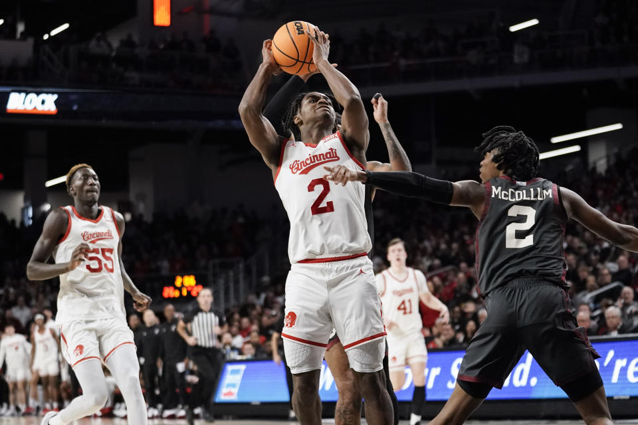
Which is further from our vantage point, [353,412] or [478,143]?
[478,143]

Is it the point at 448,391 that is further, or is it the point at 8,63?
the point at 8,63

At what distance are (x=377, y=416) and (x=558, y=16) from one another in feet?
88.6

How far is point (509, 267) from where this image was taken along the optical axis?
464 cm

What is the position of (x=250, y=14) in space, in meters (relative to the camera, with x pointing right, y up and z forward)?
(-2.40, 6.95, 29.06)

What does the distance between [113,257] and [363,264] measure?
2810mm

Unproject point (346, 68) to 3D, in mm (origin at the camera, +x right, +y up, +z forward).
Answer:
(839, 4376, 25141)

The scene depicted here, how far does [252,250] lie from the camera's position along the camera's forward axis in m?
26.3

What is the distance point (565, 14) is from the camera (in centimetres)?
2750

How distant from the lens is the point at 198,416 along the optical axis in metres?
14.6

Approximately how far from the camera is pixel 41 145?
1095 inches

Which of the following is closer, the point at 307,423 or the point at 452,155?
the point at 307,423

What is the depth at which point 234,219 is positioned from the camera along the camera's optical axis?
90.3 ft

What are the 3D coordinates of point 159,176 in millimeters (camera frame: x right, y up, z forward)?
(-5633, 1258, 29250)

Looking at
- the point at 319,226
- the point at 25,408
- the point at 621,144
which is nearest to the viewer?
the point at 319,226

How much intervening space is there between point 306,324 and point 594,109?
82.5 ft

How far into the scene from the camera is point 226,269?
82.2 ft

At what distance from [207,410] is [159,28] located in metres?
18.0

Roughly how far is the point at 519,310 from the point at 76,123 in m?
20.9

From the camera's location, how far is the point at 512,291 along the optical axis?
4.57 metres

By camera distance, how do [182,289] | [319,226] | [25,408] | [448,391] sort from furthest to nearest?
1. [182,289]
2. [25,408]
3. [448,391]
4. [319,226]

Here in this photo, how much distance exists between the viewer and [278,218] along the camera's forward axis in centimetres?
2861

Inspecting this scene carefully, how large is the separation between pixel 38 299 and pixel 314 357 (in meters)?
18.1
